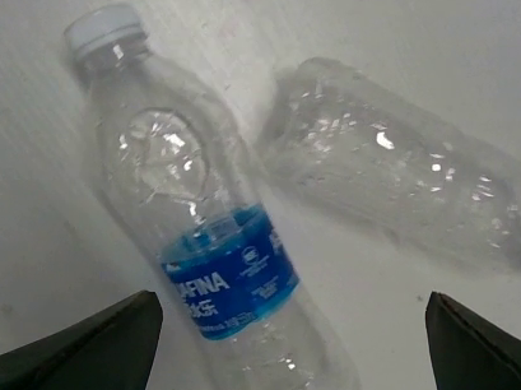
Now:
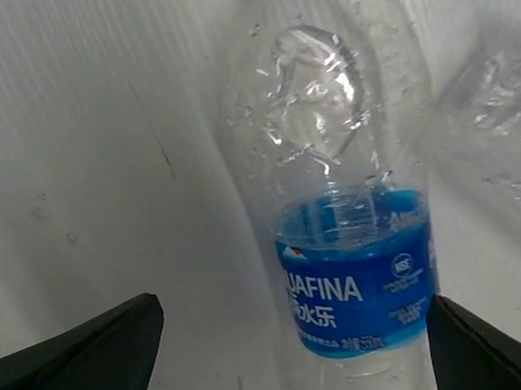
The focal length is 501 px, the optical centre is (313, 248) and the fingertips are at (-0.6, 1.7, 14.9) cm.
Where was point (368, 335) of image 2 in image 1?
[242, 312]
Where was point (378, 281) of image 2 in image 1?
[236, 270]
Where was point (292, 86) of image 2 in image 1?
[150, 152]
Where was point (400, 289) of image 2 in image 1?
[255, 273]
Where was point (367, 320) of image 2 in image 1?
[237, 301]
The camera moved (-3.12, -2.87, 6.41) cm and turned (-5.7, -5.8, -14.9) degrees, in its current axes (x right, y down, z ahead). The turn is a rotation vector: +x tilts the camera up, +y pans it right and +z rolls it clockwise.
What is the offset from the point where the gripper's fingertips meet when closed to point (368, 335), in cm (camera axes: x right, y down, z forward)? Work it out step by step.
Match in image 1: (242, 312)
Lens distortion: small
Corrected for the turn = (242, 312) rotated by (5.7, 5.8, 14.9) degrees = (286, 248)
Disparity in y = 248 - 335 = -87 px
Pixels from centre = 248 - 248 = 0 px
Depth = (focal length * move down - pixels from centre * move ahead) / disparity = (501 * (-2.87) - 0 * 6.41) / (-87) = (-1437.87 - 0) / (-87) = -1437.87 / (-87) = 16.5 cm
Right of the camera = (x - centre x) * depth / focal length = (368 - 313) * 16.5 / 501 = 1.8 cm
Down from the camera = (y - centre y) * depth / focal length = (335 - 248) * 16.5 / 501 = 2.9 cm
Offset = (right, down, depth) - fingertips = (1.8, 2.9, 16.5) - (-0.6, 1.7, 14.9) = (2.4, 1.2, 1.6) cm
Between the fingers? no
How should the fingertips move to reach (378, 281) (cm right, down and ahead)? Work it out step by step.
Match in image 1: (236, 270)
Lens distortion: small
Corrected for the turn = (236, 270) rotated by (5.7, 5.8, 14.9) degrees = (290, 207)
Disparity in x = 290 - 378 = -88 px
Pixels from centre = 290 - 313 = -23 px
Depth = (focal length * move right - pixels from centre * move ahead) / disparity = (501 * (-3.12) - (-23) * 6.41) / (-88) = (-1563.12 - (-147.43)) / (-88) = -1415.69 / (-88) = 16.1 cm
Right of the camera = (x - centre x) * depth / focal length = (378 - 313) * 16.1 / 501 = 2.1 cm
Down from the camera = (y - centre y) * depth / focal length = (281 - 248) * 16.1 / 501 = 1.1 cm
Offset = (right, down, depth) - fingertips = (2.1, 1.1, 16.1) - (-0.6, 1.7, 14.9) = (2.7, -0.6, 1.2) cm
Between the fingers? maybe
